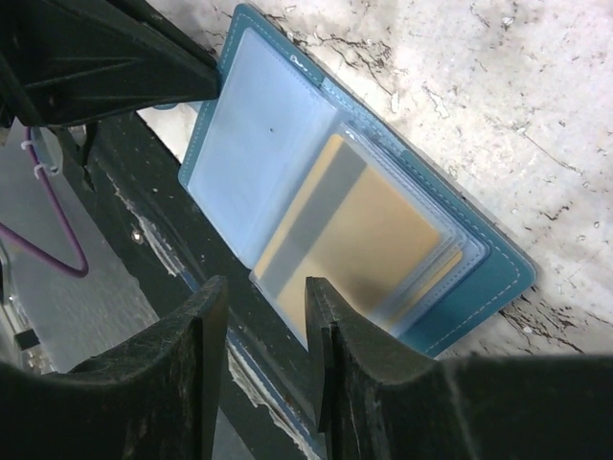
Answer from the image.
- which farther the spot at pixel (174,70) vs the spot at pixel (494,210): The spot at pixel (174,70)
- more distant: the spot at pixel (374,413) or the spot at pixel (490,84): The spot at pixel (490,84)
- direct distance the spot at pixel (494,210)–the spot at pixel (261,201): 0.10 m
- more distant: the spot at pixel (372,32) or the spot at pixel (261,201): The spot at pixel (261,201)
